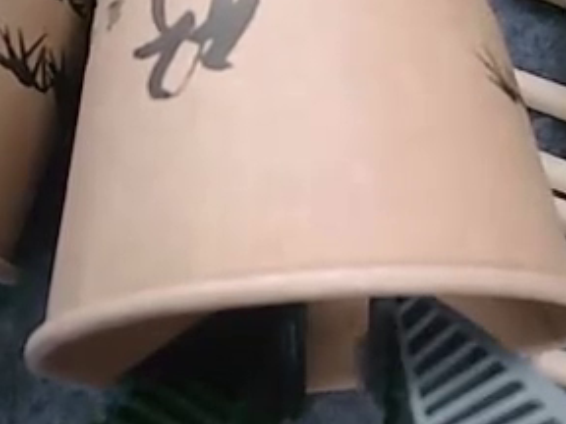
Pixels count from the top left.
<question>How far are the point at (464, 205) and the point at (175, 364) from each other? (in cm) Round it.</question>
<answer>4</answer>
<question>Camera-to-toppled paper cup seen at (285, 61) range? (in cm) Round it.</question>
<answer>10</answer>
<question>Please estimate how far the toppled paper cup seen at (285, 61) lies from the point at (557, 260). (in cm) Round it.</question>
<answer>4</answer>
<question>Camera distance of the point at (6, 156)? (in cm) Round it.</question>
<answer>14</answer>
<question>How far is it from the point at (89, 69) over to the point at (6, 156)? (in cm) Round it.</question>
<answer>3</answer>
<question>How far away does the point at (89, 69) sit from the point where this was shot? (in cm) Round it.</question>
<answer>12</answer>
